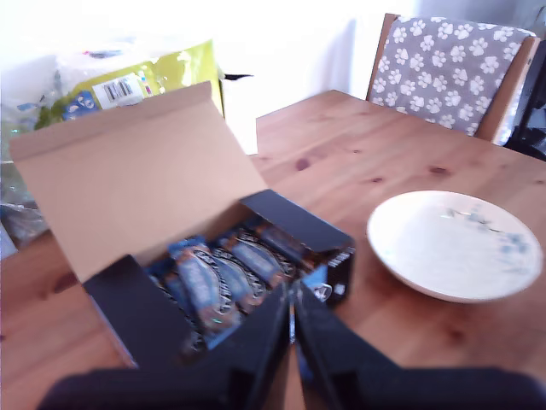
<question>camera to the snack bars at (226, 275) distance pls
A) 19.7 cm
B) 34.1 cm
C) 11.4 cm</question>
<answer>B</answer>
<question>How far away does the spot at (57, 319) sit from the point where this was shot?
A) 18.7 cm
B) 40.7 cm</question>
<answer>B</answer>
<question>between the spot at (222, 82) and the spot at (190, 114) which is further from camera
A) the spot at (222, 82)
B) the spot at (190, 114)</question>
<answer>A</answer>
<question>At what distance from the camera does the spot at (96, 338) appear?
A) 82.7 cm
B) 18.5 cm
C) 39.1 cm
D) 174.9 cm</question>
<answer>C</answer>
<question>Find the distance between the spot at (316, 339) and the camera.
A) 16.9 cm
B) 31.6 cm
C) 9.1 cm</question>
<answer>C</answer>
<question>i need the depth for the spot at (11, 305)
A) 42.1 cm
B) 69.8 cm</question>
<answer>A</answer>
